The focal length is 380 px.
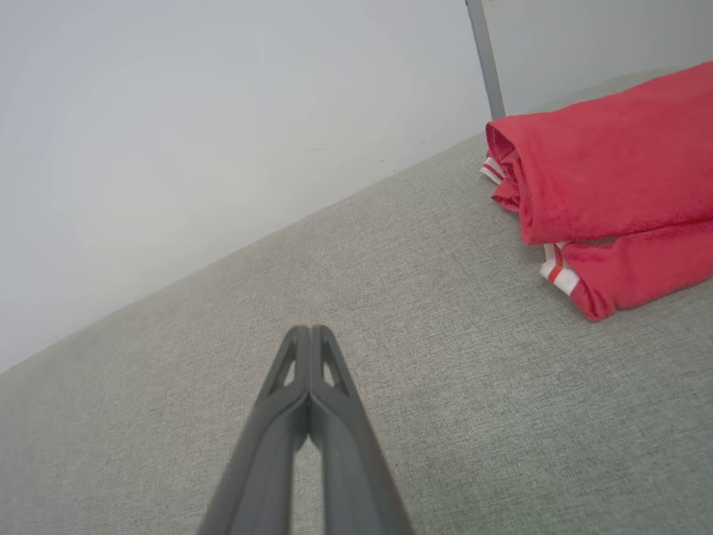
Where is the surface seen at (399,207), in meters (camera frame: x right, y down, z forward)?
(0.037, -0.053, 0.345)

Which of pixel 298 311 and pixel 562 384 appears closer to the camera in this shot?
pixel 562 384

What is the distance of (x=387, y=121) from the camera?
57.1 centimetres

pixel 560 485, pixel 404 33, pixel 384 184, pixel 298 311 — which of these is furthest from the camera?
pixel 404 33

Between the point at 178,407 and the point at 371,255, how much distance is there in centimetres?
17.9

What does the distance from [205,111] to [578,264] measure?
0.50 m

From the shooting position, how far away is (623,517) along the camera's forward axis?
139mm

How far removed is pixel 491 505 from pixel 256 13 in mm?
552

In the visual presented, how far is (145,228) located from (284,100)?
0.31 m

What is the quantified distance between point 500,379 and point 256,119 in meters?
0.49

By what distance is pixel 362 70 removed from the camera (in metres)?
0.53

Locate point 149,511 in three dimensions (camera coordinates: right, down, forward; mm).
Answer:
(-119, 142, 202)

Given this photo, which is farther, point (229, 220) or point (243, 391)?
point (229, 220)

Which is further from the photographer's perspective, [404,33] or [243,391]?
[404,33]

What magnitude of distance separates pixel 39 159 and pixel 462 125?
2.090ft

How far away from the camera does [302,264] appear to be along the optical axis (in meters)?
0.33

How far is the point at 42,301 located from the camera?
62.8 centimetres

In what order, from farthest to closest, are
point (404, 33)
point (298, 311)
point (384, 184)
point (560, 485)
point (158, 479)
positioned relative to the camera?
point (404, 33)
point (384, 184)
point (298, 311)
point (158, 479)
point (560, 485)

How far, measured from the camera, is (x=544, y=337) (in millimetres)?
198

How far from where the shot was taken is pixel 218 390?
0.25 metres

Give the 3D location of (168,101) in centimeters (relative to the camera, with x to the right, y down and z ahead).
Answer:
(-26.3, -23.4, 50.3)

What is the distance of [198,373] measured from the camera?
0.27 metres

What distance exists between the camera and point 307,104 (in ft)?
1.77
